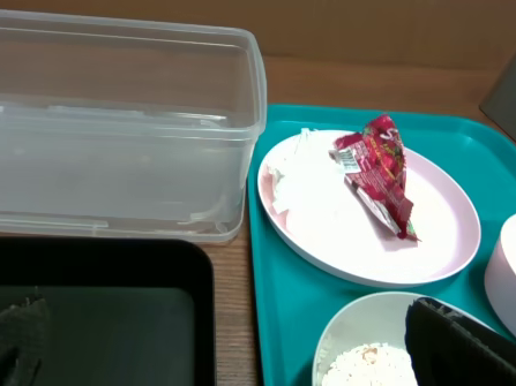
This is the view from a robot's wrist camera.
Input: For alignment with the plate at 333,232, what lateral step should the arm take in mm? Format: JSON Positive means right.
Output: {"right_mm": 85}
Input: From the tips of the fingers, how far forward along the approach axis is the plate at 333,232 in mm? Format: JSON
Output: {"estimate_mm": 187}
